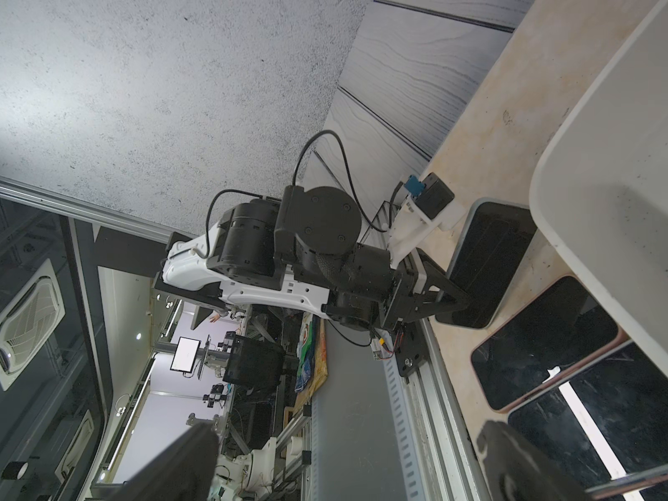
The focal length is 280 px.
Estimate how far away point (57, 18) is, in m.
0.45
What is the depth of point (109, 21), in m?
0.45
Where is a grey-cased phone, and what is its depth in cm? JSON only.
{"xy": [490, 261], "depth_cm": 30.5}
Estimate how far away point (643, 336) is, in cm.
15.9
